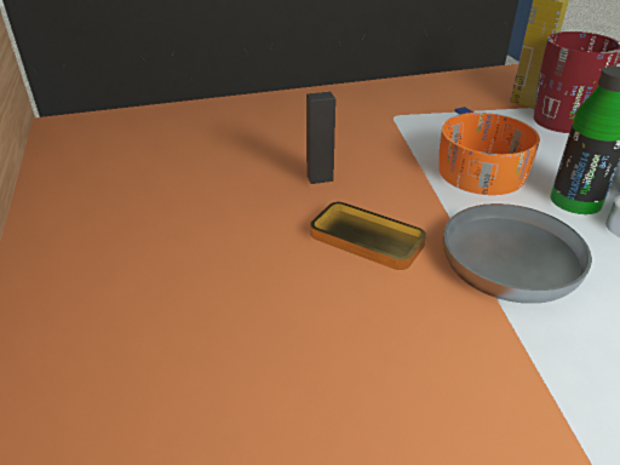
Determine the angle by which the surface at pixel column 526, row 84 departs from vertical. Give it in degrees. 0
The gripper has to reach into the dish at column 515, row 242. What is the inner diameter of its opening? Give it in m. 0.12
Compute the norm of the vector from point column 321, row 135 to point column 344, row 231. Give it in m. 0.11
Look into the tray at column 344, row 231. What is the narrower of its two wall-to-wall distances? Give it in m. 0.05
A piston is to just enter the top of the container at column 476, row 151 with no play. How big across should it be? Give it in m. 0.10
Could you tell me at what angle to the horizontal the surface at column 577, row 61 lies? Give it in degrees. 90
